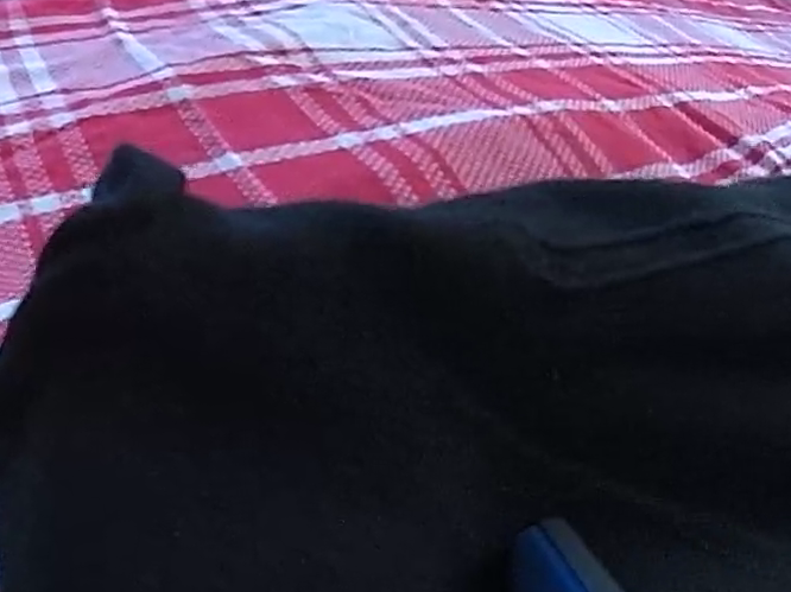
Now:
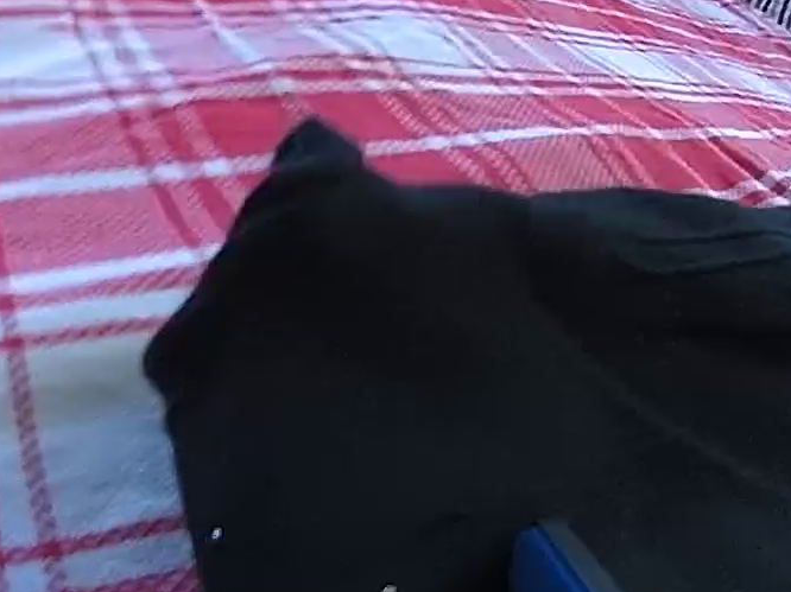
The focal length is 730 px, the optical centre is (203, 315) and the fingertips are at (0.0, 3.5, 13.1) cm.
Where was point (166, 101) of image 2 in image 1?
[54, 123]
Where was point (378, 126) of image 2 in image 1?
[283, 127]
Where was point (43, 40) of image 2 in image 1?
out of view
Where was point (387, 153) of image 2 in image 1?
[287, 158]
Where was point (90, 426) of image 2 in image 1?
out of view
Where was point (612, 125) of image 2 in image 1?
[560, 100]
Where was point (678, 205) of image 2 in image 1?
[628, 193]
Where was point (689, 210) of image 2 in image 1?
[640, 198]
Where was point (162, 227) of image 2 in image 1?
[26, 266]
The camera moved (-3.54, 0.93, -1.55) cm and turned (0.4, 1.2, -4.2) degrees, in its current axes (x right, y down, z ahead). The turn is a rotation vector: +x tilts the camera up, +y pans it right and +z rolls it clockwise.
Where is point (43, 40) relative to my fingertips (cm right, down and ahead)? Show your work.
In image 1: out of view, so can't triangulate
Depth: about 26.0 cm
Right of the camera: about -6.1 cm
Down from the camera: about -10.5 cm
Offset = (right, down, depth) - fingertips = (-6.1, -10.5, 26.0) - (0.0, 3.5, 13.1) = (-6.1, -14.0, 12.9) cm
Would closing now pinch that exact spot? no
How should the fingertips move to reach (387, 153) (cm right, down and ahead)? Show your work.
In image 1: (287, 158)
Lens distortion: small
Without the rotation = (287, 158) rotated by (-0.4, -1.2, 4.2) degrees = (282, 170)
Parallax in x = 282 - 387 = -105 px
Pixels from centre = 282 - 203 = 79 px
Depth = (focal length * move right - pixels from centre * move ahead) / parallax = (730 * (-3.54) - 79 * (-1.55)) / (-105) = (-2584.2 - (-122.45)) / (-105) = -2461.75 / (-105) = 23.4 cm
Right of the camera: about 6.2 cm
Down from the camera: about -5.4 cm
Offset = (right, down, depth) - fingertips = (6.2, -5.4, 23.4) - (0.0, 3.5, 13.1) = (6.2, -8.9, 10.3) cm
Would closing now pinch that exact spot? no
